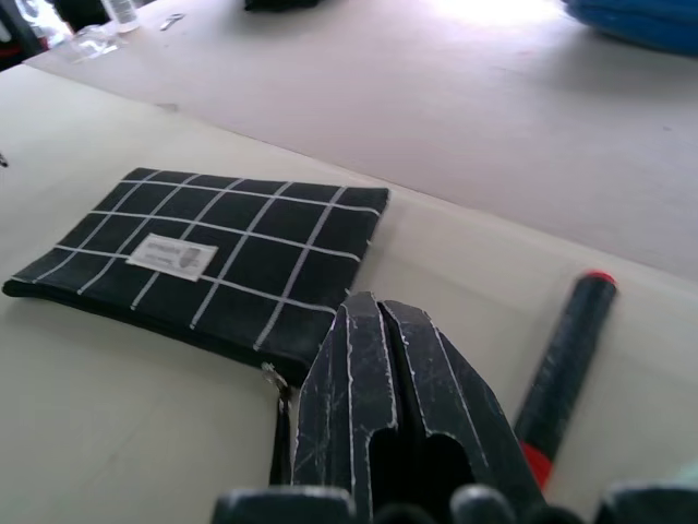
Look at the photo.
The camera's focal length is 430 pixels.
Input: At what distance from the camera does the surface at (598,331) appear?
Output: 7 in.
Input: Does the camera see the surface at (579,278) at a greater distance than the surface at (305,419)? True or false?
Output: True.
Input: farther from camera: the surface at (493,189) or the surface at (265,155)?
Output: The surface at (265,155).
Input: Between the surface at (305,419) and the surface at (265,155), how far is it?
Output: 11 in.
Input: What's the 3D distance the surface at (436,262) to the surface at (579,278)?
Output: 3 in.
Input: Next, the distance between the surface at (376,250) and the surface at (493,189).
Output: 3 in.
